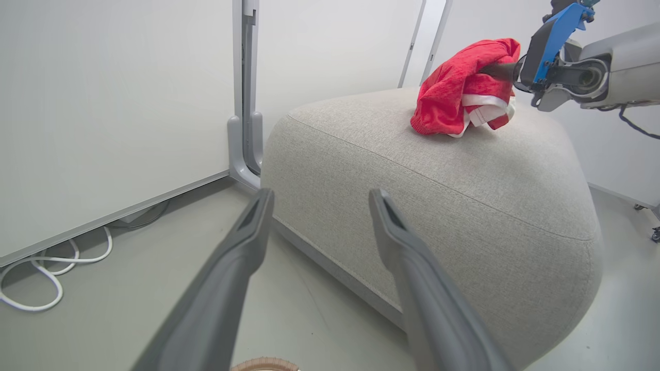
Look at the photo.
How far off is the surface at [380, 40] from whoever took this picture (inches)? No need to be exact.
45 inches
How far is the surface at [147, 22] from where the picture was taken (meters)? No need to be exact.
0.44 meters
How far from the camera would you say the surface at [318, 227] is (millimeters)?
459 millimeters
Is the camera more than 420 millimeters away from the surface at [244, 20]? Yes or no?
yes
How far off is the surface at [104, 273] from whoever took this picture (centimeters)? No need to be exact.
49 centimeters
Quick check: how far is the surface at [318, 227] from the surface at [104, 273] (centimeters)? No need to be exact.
46 centimeters
